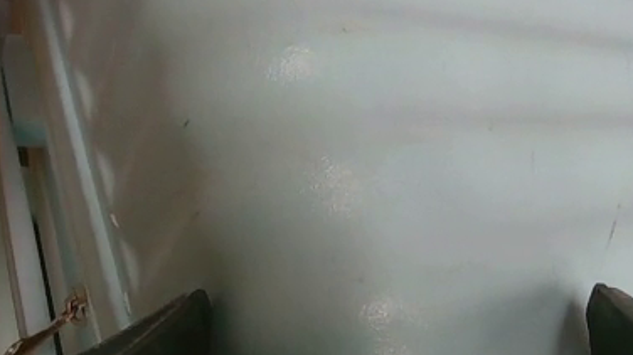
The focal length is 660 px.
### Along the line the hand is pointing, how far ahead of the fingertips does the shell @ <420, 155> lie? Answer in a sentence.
Along where the gripper points, the separation between its tips and the shell @ <420, 155> is 2.0 cm.

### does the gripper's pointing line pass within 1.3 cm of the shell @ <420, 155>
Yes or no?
No.

